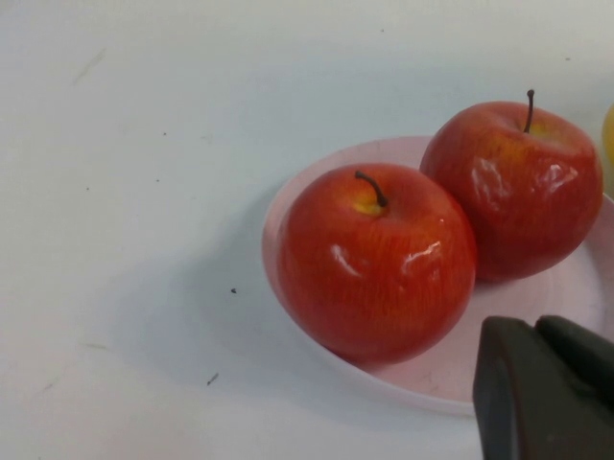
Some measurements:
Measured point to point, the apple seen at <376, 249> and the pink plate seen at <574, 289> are 0.13 m apart.
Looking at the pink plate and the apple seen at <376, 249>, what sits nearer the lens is the apple.
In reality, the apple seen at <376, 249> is 0.08 m wide.
